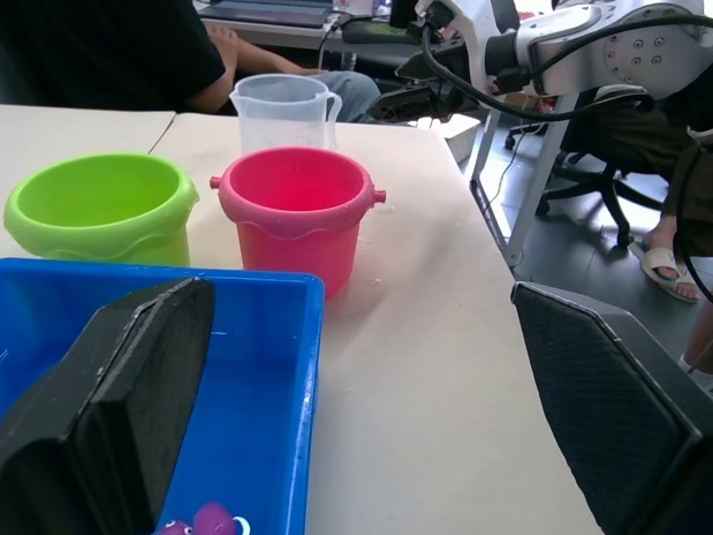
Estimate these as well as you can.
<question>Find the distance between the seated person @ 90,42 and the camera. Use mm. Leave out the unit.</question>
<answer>839</answer>
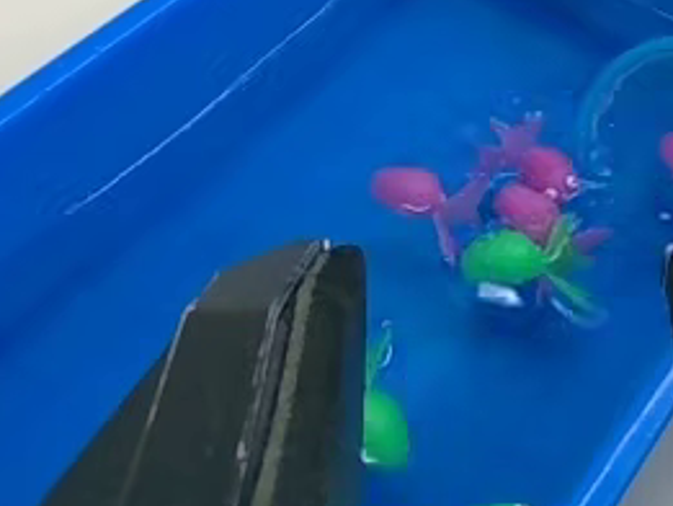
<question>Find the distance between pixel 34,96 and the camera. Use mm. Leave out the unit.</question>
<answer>287</answer>
